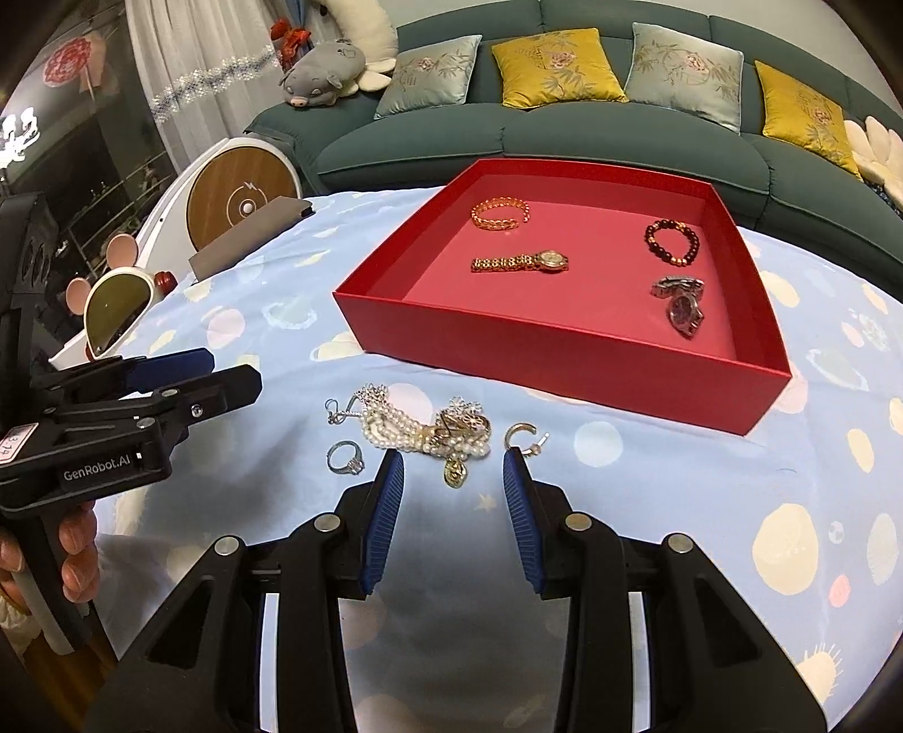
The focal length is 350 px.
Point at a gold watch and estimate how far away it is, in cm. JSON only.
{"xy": [522, 261], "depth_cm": 24.7}
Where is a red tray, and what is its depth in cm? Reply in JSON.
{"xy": [553, 350], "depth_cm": 14.8}
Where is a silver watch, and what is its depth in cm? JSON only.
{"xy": [680, 302], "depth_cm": 17.8}
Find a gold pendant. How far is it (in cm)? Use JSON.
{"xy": [455, 472], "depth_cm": 15.5}
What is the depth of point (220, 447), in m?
0.192
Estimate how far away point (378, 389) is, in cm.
20.0
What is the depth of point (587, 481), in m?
0.140
